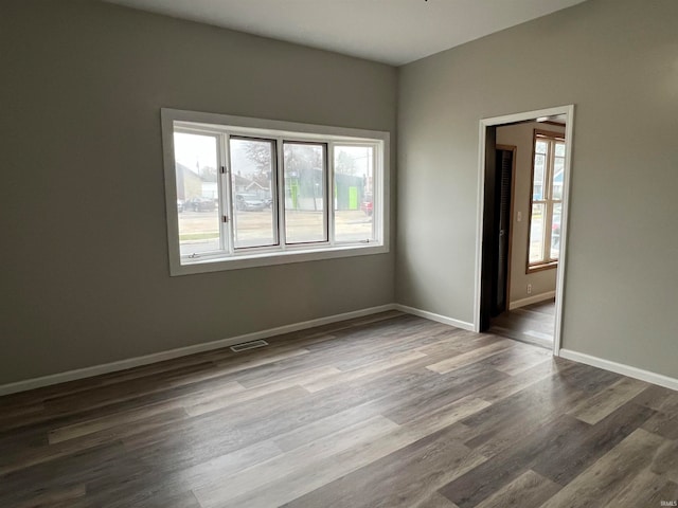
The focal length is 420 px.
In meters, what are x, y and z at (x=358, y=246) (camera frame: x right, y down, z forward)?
(0.23, -0.09, 5.02)

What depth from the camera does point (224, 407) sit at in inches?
114

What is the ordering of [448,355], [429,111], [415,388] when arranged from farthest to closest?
1. [429,111]
2. [448,355]
3. [415,388]

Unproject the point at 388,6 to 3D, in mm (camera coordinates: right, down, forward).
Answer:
(395, -1981, 3371)

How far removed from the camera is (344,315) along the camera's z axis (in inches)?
193

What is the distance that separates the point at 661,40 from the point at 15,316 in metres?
5.06

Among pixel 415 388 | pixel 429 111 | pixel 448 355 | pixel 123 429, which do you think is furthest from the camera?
pixel 429 111

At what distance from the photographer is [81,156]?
324 centimetres

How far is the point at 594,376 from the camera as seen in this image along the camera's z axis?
3307 millimetres

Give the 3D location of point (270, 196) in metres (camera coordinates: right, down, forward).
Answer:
(-0.72, -0.61, 4.41)

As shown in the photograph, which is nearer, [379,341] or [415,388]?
[415,388]

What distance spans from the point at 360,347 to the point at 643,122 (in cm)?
290

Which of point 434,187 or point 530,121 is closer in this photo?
point 530,121

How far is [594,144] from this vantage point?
3.36m

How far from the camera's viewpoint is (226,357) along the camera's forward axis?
3.81 meters

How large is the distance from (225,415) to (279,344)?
135cm

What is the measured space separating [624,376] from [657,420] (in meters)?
0.69

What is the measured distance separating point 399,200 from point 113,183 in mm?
3101

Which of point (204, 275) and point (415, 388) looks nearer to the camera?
point (415, 388)

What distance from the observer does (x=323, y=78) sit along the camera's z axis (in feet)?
14.5

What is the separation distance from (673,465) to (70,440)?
3386 mm

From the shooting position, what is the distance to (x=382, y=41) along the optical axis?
4156 millimetres

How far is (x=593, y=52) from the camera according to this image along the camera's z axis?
3311mm
